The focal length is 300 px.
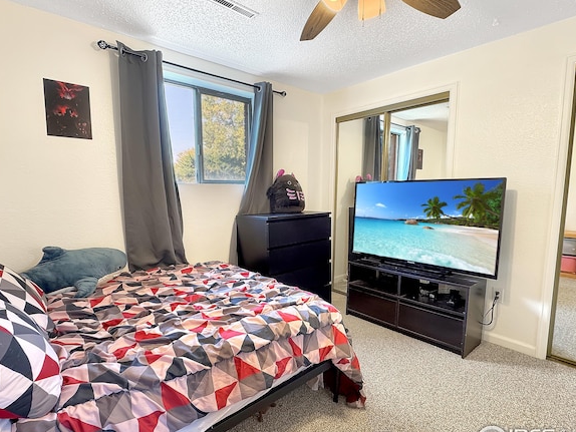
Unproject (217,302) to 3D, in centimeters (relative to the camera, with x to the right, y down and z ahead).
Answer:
(-41, 50, 168)

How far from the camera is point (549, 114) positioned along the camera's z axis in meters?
2.17

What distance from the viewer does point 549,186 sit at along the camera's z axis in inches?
85.7

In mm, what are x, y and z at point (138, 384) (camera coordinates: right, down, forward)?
(-505, 571, 972)

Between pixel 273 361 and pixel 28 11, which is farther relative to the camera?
pixel 28 11

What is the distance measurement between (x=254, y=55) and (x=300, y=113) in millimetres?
1029

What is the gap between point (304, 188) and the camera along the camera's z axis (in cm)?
366

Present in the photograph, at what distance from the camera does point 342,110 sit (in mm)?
3525

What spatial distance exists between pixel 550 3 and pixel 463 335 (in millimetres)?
2242

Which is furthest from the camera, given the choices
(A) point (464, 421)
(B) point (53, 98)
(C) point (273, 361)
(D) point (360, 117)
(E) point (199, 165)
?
(D) point (360, 117)

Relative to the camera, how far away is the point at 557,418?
163 cm

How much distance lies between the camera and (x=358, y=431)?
59.7 inches

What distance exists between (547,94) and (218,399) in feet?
9.23

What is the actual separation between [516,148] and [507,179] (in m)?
0.23

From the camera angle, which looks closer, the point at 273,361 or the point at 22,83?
the point at 273,361

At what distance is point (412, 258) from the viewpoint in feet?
8.55

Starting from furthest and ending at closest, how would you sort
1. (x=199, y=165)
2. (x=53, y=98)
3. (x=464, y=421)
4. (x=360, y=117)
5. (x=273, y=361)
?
(x=360, y=117) > (x=199, y=165) > (x=53, y=98) > (x=464, y=421) > (x=273, y=361)

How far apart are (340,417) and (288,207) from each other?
191 centimetres

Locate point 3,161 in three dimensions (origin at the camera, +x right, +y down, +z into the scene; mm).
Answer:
(-1795, -340, 1823)

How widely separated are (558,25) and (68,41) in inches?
132

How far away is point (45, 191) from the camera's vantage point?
6.50 feet

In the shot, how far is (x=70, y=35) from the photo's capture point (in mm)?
2042

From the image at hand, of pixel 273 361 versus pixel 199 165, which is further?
pixel 199 165
